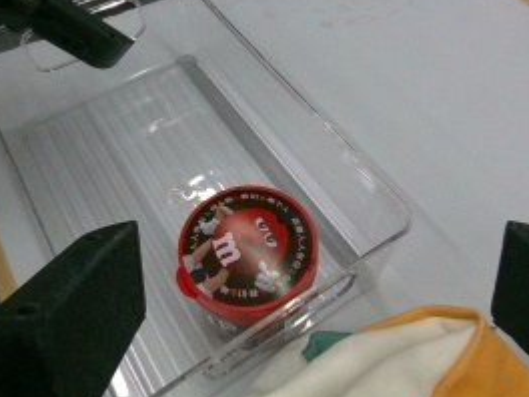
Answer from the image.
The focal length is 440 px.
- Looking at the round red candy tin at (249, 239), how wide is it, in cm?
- Around 6.6 centimeters
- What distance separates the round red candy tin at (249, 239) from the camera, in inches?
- Around 7.8 inches
